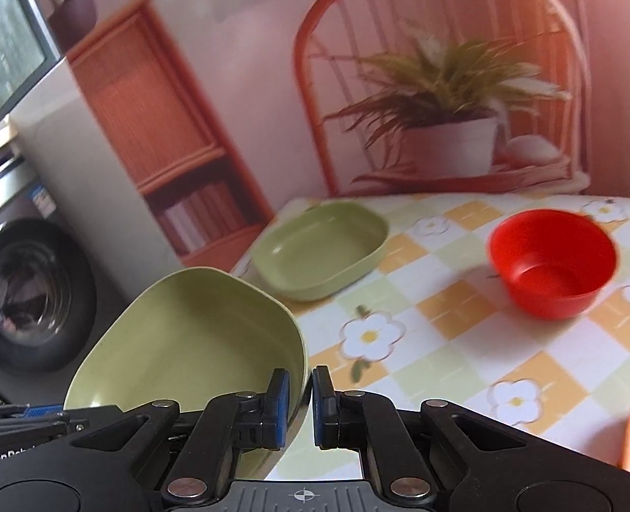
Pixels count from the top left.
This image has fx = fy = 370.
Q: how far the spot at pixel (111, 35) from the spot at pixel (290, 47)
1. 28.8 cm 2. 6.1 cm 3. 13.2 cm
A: 1. 28.8 cm
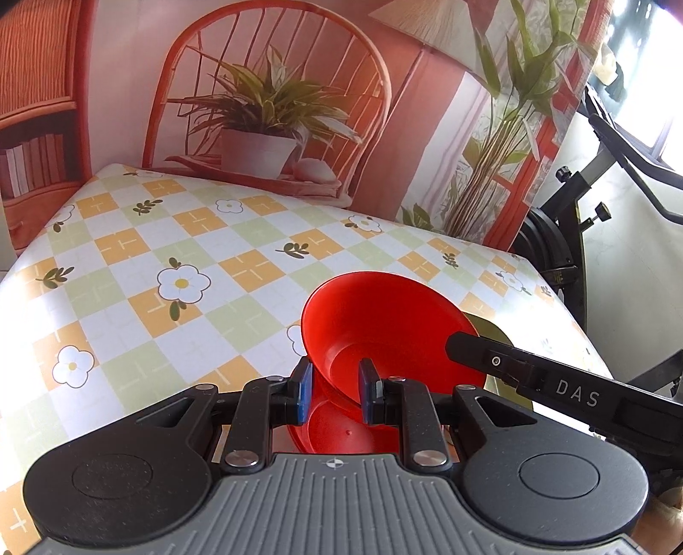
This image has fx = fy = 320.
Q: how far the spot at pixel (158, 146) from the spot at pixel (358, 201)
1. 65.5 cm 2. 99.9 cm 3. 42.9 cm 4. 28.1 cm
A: 3. 42.9 cm
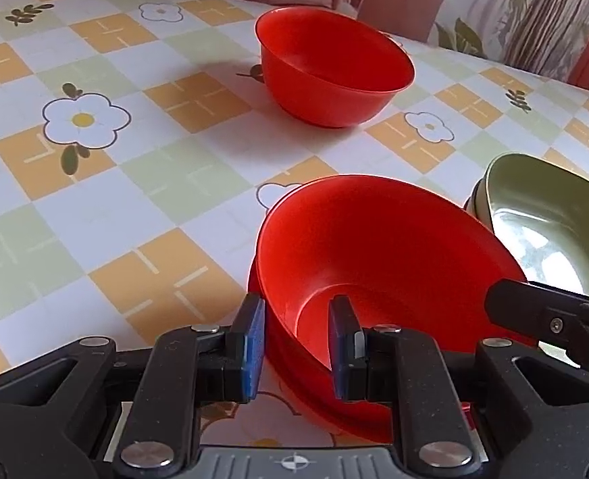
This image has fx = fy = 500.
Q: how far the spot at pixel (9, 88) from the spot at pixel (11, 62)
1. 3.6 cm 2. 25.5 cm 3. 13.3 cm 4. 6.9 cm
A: 1. 3.6 cm
